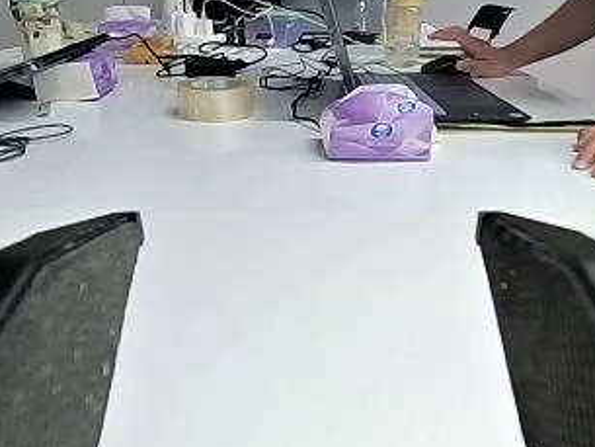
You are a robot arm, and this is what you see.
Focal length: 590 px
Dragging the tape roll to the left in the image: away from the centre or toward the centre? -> away from the centre
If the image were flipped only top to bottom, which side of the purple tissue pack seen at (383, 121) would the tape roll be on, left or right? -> left
